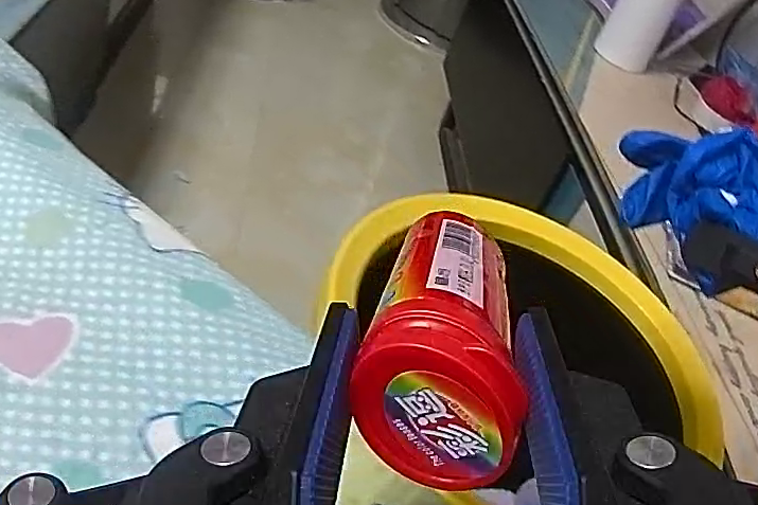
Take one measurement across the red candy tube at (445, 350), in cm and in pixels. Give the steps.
Physical size ≈ 2.7 cm
Opposite edges: (372, 321), (522, 382)
Size in the image = √((522 - 372)² + (382 - 321)²) = 162 px
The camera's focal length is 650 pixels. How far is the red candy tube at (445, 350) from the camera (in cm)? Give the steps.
Distance from the camera = focal length · physical size / size in the image = 650 · 2.7 / 162 = 10.8 cm
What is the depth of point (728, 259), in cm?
22.4
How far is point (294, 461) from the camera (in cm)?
7.6
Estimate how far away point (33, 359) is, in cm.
19.0
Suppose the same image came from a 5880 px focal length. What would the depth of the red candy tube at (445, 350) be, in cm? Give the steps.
Distance from the camera = focal length · physical size / size in the image = 5880 · 2.7 / 162 = 98.0 cm
